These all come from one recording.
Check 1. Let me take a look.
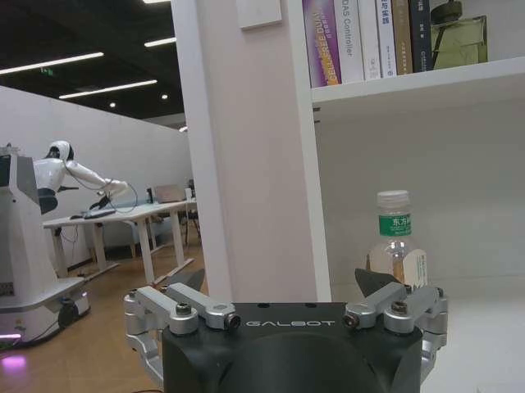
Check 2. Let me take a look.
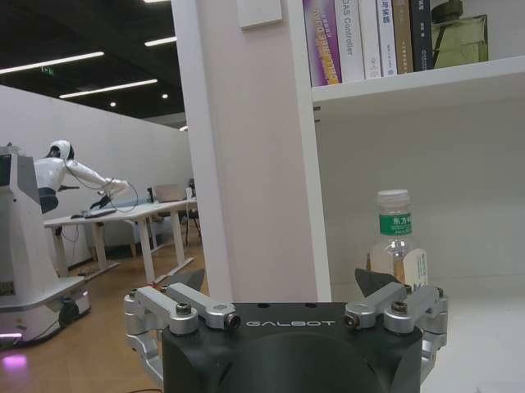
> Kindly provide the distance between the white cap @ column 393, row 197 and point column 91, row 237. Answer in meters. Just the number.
4.577
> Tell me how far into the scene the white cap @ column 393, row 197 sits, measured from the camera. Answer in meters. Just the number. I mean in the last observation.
0.418
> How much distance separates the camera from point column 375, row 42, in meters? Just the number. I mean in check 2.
0.428
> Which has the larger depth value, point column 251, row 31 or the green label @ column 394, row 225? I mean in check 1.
point column 251, row 31
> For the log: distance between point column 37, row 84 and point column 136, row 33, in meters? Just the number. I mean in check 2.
2.368
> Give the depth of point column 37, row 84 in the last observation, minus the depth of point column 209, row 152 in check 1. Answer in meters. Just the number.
5.637
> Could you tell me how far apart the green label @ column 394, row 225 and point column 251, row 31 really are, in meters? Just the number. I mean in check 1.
0.478
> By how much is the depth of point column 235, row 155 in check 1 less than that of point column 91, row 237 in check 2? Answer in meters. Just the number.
3.578
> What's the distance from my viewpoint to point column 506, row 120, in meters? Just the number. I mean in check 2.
0.576
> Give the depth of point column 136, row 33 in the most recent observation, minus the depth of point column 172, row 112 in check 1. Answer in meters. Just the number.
-0.991
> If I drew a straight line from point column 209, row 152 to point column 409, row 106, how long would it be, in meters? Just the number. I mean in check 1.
0.388
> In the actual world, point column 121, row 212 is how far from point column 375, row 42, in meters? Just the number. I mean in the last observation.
3.072
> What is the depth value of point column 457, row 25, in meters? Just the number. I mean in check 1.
0.464
